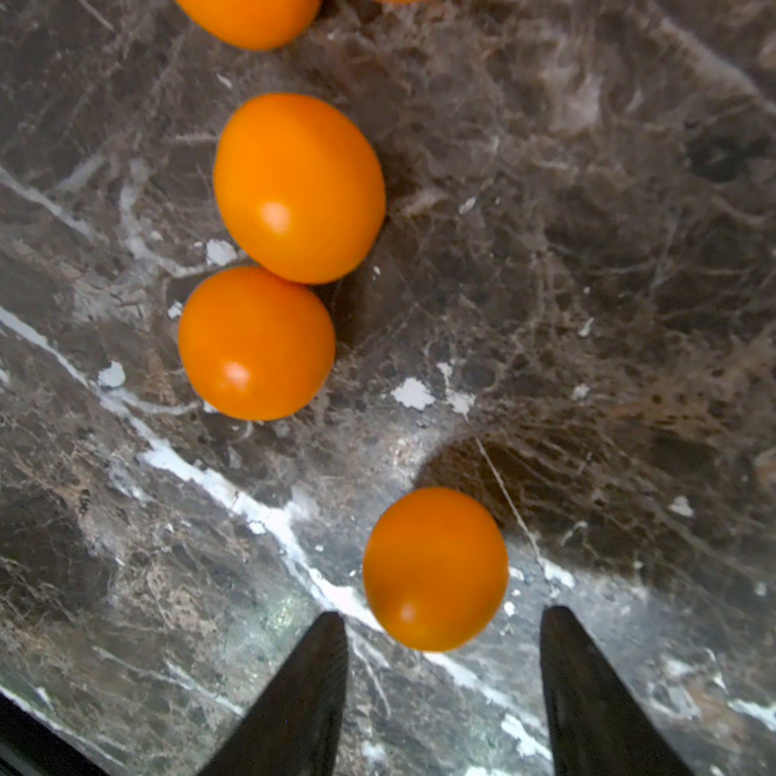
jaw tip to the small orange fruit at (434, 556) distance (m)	0.019
